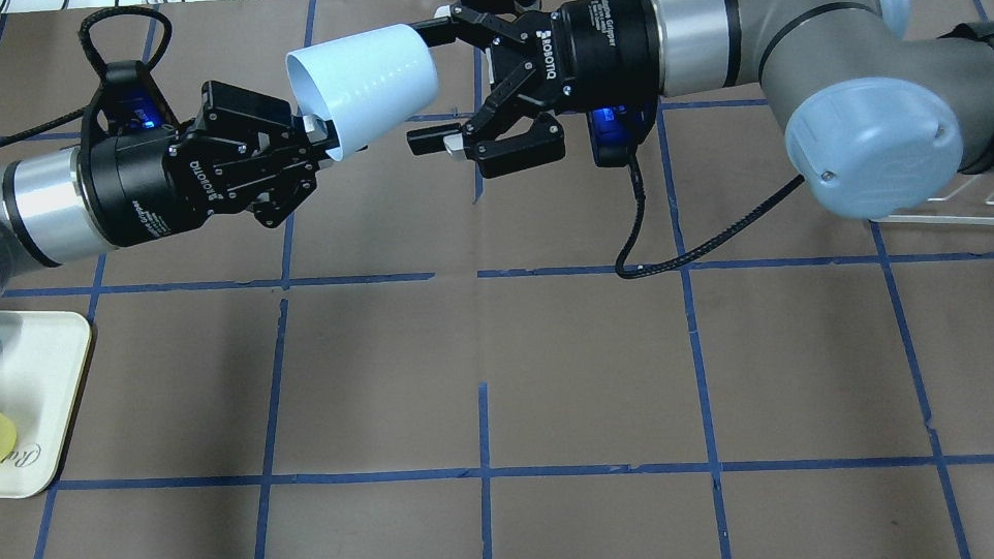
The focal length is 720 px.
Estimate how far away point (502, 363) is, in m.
0.83
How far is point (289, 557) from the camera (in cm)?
76.2
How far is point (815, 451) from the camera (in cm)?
77.5
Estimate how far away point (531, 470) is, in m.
0.78
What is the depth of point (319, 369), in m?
0.84
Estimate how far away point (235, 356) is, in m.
0.86
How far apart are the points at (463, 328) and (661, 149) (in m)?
0.36
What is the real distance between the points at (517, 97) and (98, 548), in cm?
65.8
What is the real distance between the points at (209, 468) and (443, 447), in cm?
26.2
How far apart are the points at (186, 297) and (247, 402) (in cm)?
16.5
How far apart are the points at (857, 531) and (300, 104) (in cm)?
68.5
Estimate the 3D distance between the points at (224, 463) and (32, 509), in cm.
21.6
